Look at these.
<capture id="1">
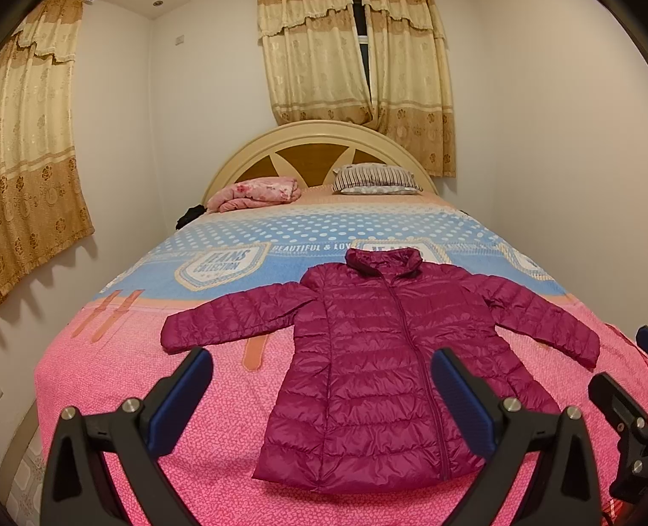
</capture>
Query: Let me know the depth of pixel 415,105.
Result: 65.7 in.
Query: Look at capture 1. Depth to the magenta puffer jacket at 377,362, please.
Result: 15.3 in.
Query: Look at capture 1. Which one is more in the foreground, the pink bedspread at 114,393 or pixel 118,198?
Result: The pink bedspread at 114,393.
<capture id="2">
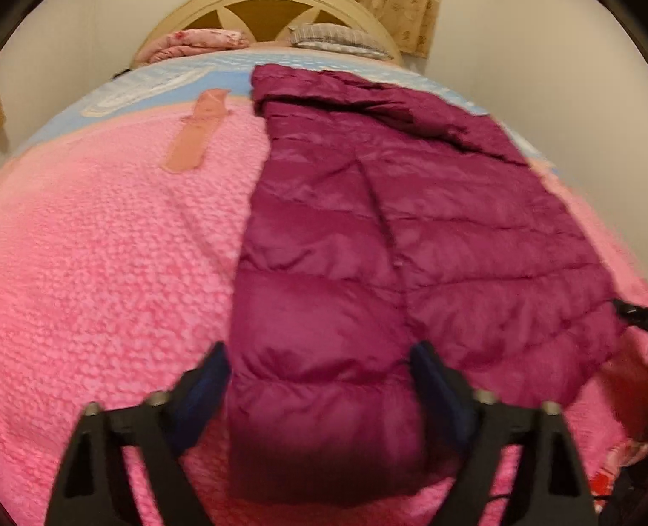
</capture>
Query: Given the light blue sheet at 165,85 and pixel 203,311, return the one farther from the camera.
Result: The light blue sheet at 165,85.
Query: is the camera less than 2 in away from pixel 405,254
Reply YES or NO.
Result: NO.
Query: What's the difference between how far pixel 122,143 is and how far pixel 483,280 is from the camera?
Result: 2.6 in.
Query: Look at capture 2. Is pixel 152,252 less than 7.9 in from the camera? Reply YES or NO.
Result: YES.
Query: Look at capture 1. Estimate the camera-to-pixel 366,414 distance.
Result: 12.2 in.
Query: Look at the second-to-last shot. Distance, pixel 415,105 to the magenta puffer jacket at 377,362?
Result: 78.4 in.
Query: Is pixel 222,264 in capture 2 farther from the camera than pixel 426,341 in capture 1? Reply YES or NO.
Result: NO.
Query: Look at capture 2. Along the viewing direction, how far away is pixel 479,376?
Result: 3.8 in.
